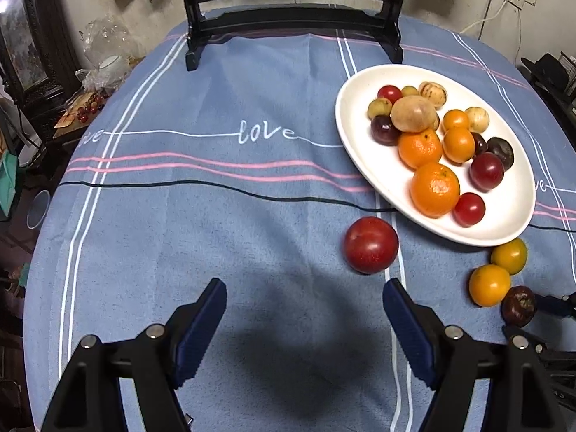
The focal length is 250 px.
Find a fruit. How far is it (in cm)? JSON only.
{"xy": [371, 243], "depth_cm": 16.9}
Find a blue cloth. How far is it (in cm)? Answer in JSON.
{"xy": [304, 392], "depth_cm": 14.5}
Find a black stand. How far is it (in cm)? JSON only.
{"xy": [380, 26], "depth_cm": 34.6}
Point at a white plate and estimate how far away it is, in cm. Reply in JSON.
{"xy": [510, 202], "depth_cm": 21.4}
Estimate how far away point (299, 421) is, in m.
0.134
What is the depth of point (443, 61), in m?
0.355
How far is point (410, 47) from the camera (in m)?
0.373
